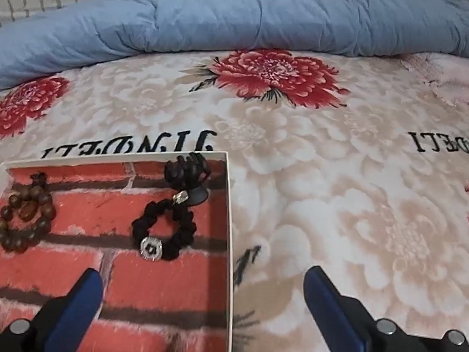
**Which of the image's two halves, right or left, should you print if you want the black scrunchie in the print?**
Left.

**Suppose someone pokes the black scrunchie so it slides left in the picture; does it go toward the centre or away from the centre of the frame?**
Away from the centre.

